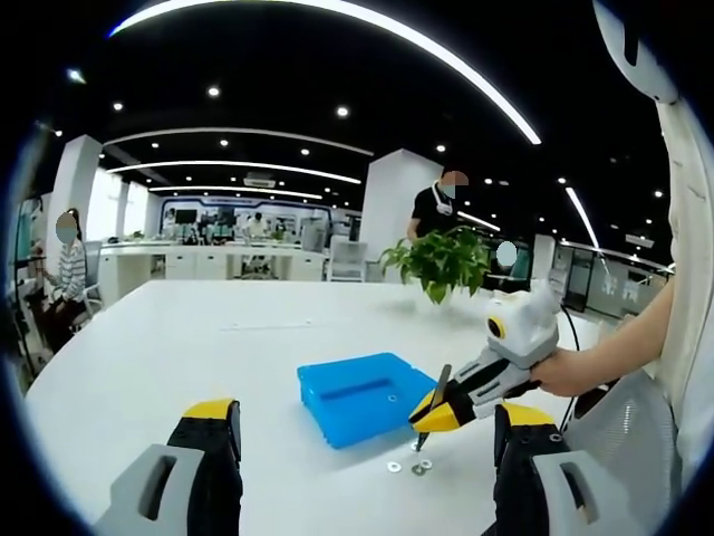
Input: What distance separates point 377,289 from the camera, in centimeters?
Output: 119.6
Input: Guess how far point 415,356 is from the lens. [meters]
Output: 0.503
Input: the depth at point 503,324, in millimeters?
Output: 199
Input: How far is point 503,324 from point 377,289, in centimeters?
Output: 100.1
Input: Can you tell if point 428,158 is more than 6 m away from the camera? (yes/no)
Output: no
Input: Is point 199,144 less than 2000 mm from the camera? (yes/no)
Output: no
